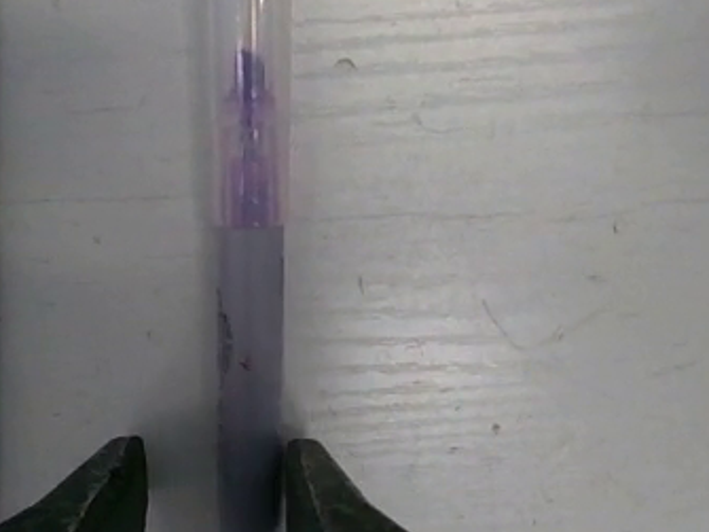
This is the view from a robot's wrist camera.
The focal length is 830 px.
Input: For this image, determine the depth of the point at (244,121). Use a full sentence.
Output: The range from the camera to the point at (244,121) is 13.4 centimeters.
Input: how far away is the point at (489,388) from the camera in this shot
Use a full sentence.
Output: The estimated depth of the point at (489,388) from the camera is 15.2 centimeters.
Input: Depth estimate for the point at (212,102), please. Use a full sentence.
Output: The z-distance from the camera to the point at (212,102) is 13.3 centimeters.
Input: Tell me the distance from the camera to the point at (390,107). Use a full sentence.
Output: From the lens, the point at (390,107) is about 13.9 centimeters away.
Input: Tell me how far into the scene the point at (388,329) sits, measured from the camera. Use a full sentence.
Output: Relative to the camera, the point at (388,329) sits at a depth of 14.7 centimeters.
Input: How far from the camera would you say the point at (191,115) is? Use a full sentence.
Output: Relative to the camera, the point at (191,115) sits at a depth of 13.3 centimeters.
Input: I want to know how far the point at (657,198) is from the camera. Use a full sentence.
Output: The camera sees the point at (657,198) at a depth of 15.0 centimeters.
